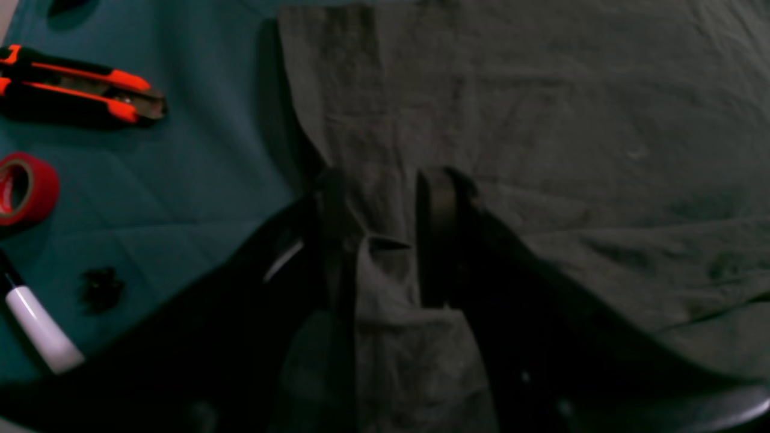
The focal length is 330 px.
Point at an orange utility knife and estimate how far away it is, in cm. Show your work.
Location: (92, 91)
Edges: (75, 114), (87, 63)
Span in the image = √((87 − 75)² + (114 − 63)²) = 52 px
Actual span ≈ 3.4 cm
Depth = focal length × actual span ÷ span in the image = 330 × 3.4 ÷ 52 = 21.6 cm
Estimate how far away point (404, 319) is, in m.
0.195
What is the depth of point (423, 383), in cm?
18.8
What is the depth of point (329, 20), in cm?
23.6
